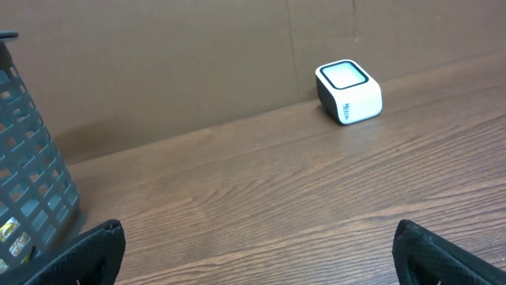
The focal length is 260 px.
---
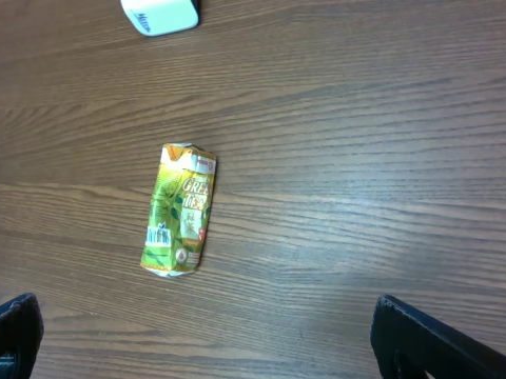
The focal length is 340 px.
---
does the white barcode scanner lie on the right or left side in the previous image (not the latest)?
Right
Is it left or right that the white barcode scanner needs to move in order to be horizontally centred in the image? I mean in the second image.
Right
